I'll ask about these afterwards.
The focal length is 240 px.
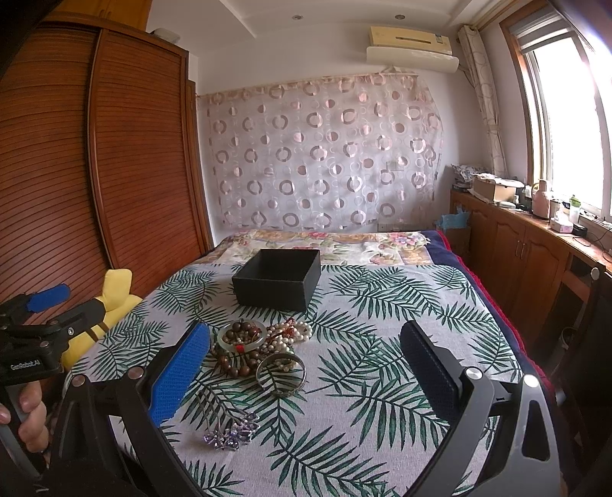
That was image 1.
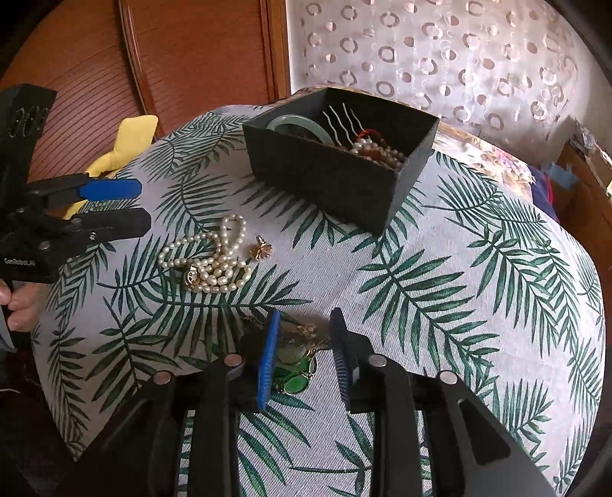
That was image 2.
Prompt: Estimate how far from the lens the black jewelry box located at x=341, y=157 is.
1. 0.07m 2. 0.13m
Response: 2

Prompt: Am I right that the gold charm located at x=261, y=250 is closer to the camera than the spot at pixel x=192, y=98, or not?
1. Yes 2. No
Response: 1

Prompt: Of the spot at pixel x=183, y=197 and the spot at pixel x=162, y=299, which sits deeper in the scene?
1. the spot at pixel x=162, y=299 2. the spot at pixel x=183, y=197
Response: 2

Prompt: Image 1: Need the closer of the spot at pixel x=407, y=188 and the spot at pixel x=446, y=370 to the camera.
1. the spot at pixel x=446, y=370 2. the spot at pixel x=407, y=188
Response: 1

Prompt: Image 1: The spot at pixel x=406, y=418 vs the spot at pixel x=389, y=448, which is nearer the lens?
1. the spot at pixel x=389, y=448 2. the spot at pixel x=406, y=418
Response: 1

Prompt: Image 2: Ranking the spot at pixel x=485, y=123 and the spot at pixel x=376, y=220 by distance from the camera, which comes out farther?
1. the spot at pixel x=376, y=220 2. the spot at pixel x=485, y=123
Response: 2

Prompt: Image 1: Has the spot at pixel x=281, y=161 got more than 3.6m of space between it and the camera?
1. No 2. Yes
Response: 1

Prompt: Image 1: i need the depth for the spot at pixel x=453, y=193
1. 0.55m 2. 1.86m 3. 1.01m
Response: 2

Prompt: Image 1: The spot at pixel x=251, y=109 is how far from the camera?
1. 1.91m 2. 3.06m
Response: 1

